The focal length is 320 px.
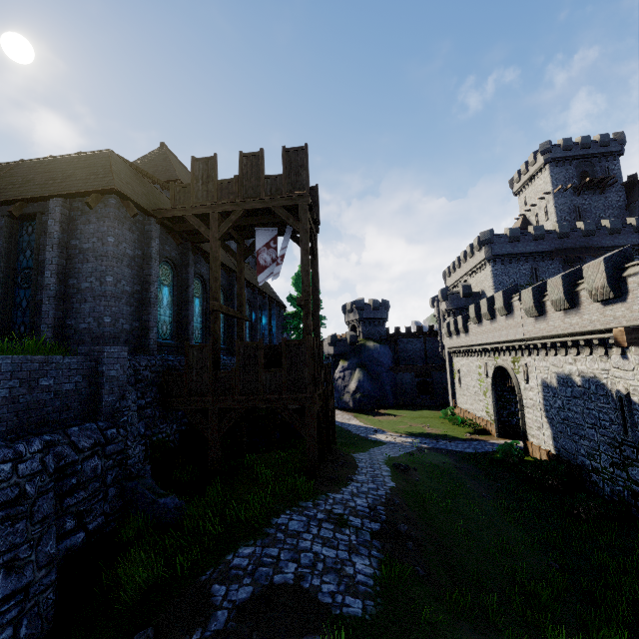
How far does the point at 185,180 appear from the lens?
2378 centimetres

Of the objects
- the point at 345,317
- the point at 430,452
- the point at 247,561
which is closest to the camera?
the point at 247,561

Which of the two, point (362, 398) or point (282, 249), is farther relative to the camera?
point (362, 398)

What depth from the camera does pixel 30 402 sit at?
7.80m

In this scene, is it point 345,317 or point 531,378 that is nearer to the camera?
point 531,378

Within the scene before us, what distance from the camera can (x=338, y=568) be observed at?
23.2 ft

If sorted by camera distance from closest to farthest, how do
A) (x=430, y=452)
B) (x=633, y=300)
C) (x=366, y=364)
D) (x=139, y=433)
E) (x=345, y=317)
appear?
(x=139, y=433), (x=633, y=300), (x=430, y=452), (x=366, y=364), (x=345, y=317)

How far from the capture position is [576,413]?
59.1 ft

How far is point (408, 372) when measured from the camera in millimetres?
49844

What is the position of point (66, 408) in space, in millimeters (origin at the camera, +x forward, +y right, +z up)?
(8734, -6919, -2443)

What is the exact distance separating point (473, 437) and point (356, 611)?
87.9 ft

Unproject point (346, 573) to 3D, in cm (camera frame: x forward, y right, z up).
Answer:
(696, 60, -553)

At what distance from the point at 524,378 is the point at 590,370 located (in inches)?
264

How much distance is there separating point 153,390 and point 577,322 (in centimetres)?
2065

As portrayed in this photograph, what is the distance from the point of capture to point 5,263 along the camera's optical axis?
12.0 meters

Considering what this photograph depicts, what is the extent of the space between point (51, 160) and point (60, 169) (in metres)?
1.60

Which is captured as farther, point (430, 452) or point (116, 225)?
point (430, 452)

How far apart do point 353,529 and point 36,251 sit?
14381 mm

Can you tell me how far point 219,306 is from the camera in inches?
513

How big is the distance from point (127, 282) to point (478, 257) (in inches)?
1787

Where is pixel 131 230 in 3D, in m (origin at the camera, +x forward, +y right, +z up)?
(12.92, -7.61, 3.61)

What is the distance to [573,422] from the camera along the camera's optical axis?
721 inches

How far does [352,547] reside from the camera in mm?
7840
